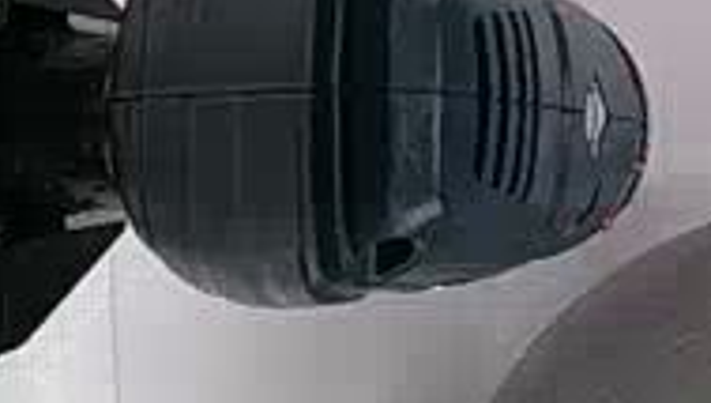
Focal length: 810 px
Question: what is distance of the wheel at (671, 370) to the camera
Round it. Spell it out.
Answer: Twenty-three centimetres.

Question: How far are the wheel at (671, 370) and the spot at (675, 145) from each other? Round it. Spell it out.
Answer: Ten centimetres.

Question: Compare the depth of the spot at (675, 145) and the spot at (114, 254). Which is farther?
Answer: The spot at (114, 254).

Question: depth check: the spot at (652, 348) beyond the spot at (310, 322)?
Answer: No.

Question: The spot at (24, 401): less than 70 centimetres from camera?
Answer: Yes.

Question: How far away does the spot at (633, 367) sit from the point where this was shot? Round it. Spell it out.
Answer: Twenty-four centimetres.

Question: distance from camera to the spot at (35, 401)? Round it. Spell it out.
Answer: Thirty-four centimetres.

